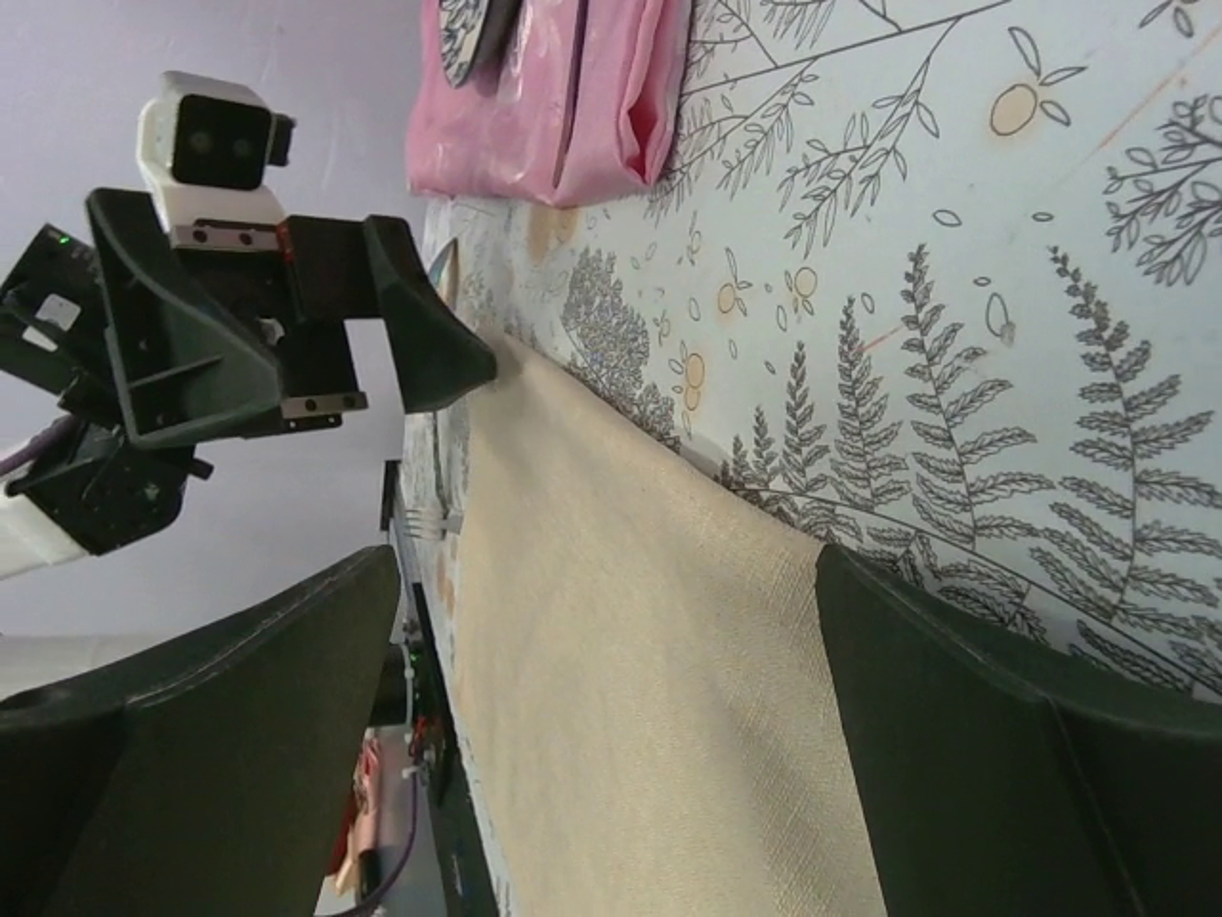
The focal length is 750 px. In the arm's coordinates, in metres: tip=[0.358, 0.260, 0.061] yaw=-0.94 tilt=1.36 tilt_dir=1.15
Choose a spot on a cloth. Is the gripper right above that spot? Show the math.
Cloth: pixel (642, 692)
Where the gripper would land: (784, 564)
Offset right in the picture: about -0.081 m
Offset up in the picture: about -0.040 m
Picture right, in the arm's axes = (cos(yaw), sin(yaw)) = (cos(-0.94), sin(-0.94)) = (0.590, -0.808)
Picture up, in the arm's axes = (-sin(yaw), cos(yaw)) = (0.808, 0.590)
Move = offset right * picture right + offset up * picture up = -0.081 * (0.590, -0.808) + (-0.040) * (0.808, 0.590) = (-0.080, 0.042) m
Goal = tip + move = (0.358, 0.260) + (-0.080, 0.042) = (0.278, 0.302) m
Length of the move = sqrt((-0.080)^2 + 0.042^2) = 0.090 m
Lined up (within 0.02 m)? 0.090 >= 0.02, so no
